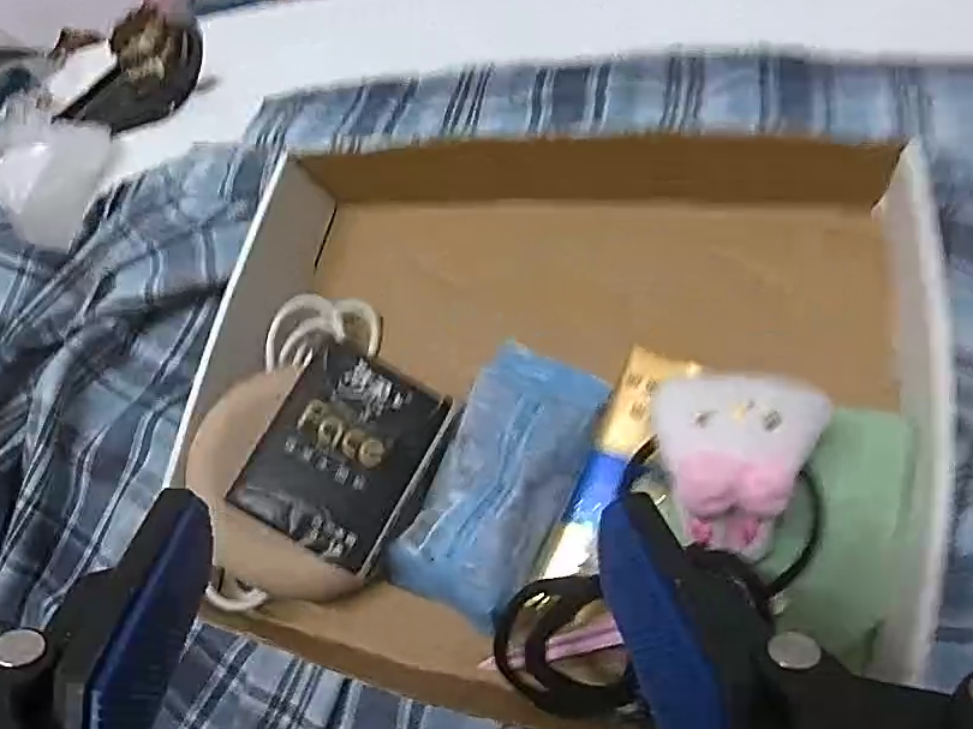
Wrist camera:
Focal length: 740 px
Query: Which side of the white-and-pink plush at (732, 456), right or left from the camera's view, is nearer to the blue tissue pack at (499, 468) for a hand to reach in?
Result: Left
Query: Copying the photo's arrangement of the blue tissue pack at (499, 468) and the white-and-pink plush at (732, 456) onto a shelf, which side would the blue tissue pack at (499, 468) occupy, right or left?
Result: Left
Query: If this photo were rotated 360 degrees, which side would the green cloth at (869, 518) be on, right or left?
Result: Right
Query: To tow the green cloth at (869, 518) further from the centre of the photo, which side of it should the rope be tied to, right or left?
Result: Right
